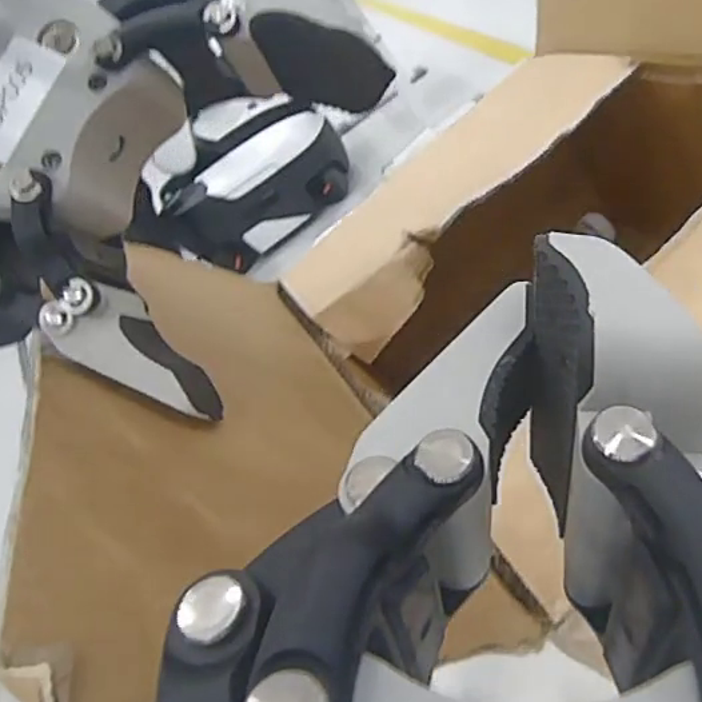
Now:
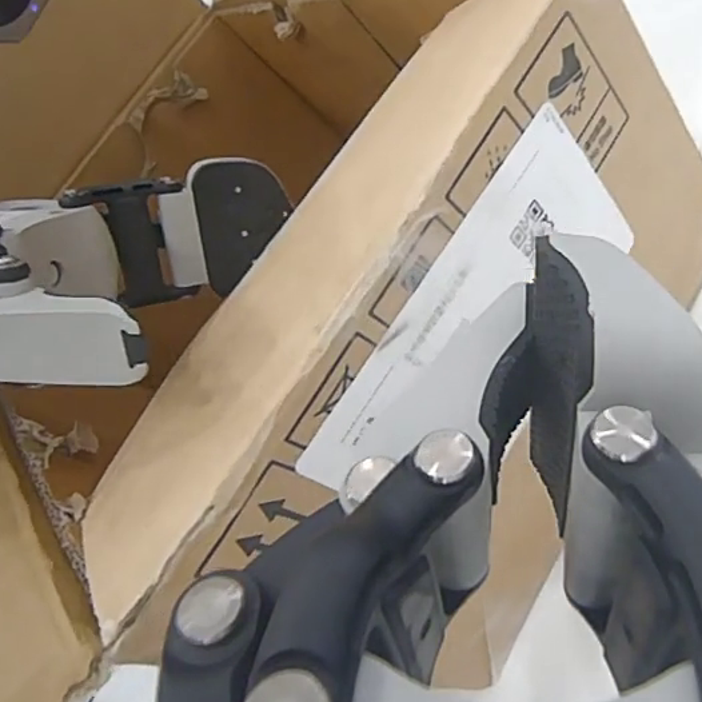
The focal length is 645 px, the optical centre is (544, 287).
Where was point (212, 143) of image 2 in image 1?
hidden
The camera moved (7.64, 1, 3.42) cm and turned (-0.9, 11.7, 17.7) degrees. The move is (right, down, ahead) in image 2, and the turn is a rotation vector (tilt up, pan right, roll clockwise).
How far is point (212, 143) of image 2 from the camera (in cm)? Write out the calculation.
In image 1: hidden, so can't triangulate
Estimated depth ≈ 41.2 cm
